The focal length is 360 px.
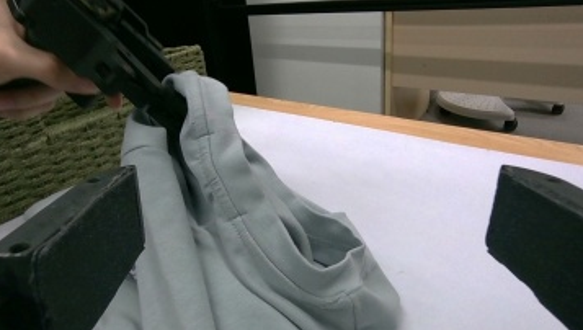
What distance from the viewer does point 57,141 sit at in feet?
1.261

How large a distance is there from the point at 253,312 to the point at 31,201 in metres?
0.325

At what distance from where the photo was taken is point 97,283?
71 mm

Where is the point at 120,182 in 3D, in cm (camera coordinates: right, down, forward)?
(-4.0, 0.4, 8.1)

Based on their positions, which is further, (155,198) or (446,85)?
(446,85)

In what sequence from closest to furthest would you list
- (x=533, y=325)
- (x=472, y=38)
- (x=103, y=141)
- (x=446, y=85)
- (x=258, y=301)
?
(x=258, y=301) → (x=533, y=325) → (x=103, y=141) → (x=472, y=38) → (x=446, y=85)

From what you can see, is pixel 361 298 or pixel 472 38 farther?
pixel 472 38

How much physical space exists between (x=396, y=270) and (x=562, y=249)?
196 mm

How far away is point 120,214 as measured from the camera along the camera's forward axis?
0.081m

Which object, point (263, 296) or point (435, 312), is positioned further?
point (435, 312)

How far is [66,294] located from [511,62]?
145.4 centimetres

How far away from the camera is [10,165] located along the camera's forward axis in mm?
354

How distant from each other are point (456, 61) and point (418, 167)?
1122 mm

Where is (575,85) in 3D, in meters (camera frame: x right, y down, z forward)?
(0.913, -0.255, 1.149)

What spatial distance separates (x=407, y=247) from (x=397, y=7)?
3.265 feet

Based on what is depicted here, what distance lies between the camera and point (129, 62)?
216 millimetres

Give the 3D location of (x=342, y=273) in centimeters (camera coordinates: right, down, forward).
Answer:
(2.8, 6.0, 19.9)

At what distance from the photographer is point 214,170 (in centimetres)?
20.3

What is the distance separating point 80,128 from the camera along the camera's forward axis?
1.309 feet

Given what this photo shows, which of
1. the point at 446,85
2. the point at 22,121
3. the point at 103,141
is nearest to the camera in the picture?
the point at 22,121

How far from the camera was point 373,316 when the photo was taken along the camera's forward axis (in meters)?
0.203

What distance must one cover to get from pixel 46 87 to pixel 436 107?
6.619 feet

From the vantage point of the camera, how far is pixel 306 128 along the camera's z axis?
499 mm
